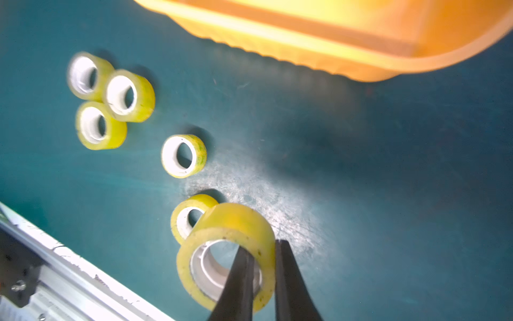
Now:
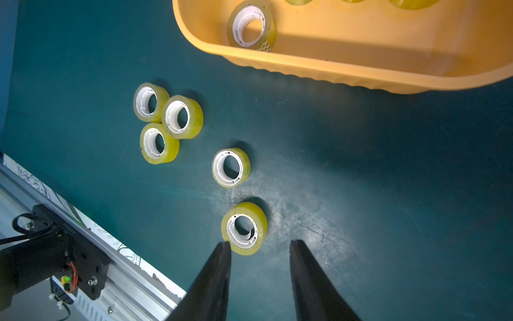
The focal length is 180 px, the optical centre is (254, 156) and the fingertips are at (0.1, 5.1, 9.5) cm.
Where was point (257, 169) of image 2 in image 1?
[214, 159]
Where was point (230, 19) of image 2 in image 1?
out of view
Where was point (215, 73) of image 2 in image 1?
[169, 46]
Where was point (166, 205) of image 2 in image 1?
[110, 197]
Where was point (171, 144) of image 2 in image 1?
[115, 127]
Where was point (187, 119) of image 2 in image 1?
[133, 99]
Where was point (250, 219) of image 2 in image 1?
[203, 212]
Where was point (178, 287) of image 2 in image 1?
[125, 288]
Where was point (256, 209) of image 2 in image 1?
[210, 201]
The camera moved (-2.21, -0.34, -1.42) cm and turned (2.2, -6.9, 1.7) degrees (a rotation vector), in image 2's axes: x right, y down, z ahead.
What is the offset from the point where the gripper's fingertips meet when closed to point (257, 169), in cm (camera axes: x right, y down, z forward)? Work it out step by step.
Match in image 1: (214, 159)
Lens distortion: small
Without the rotation = (214, 159) rotated by (-2.2, 6.9, -1.7) degrees = (236, 167)
Shift in x = 236 - 257 = -21 px
Pixels from centre = 236 - 254 = -18 px
Depth = (focal length * move right - pixels from centre * move ahead) / shift = (180 * (-2.21) - (-18) * (-1.42)) / (-21) = (-397.8 - 25.56) / (-21) = -423.36 / (-21) = 20.2 cm
Right of the camera = (x - centre x) * depth / focal length = (257 - 254) * 20.2 / 180 = 0.3 cm
Down from the camera = (y - centre y) * depth / focal length = (169 - 156) * 20.2 / 180 = 1.5 cm
Offset = (right, down, depth) - fingertips = (0.3, 1.5, 20.2) - (0.1, 5.1, 9.5) = (0.2, -3.6, 10.7) cm
Between the fingers? no
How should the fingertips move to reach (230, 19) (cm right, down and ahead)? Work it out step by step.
Match in image 1: out of view, so can't triangulate
Estimated depth ~ 18.5 cm
Right of the camera ~ -2.5 cm
Down from the camera ~ -13.1 cm
Offset = (right, down, depth) - fingertips = (-2.5, -13.1, 18.5) - (0.1, 5.1, 9.5) = (-2.6, -18.2, 9.0) cm
Between the fingers? no
